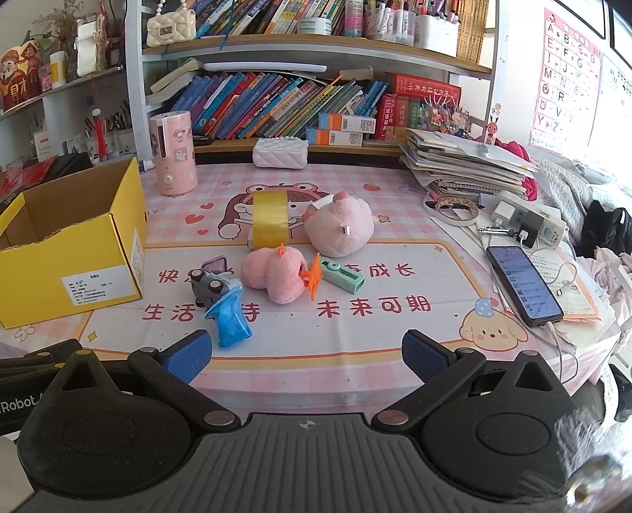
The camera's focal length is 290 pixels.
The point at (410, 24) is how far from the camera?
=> About 49.0 centimetres
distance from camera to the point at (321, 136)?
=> About 69.6 centimetres
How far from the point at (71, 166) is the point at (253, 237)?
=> About 71.1 centimetres
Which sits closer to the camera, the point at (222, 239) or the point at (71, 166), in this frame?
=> The point at (222, 239)
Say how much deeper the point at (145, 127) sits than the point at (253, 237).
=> About 27.9 centimetres
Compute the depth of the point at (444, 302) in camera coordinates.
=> About 32.9 centimetres
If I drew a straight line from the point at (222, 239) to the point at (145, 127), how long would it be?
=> About 47.8 centimetres
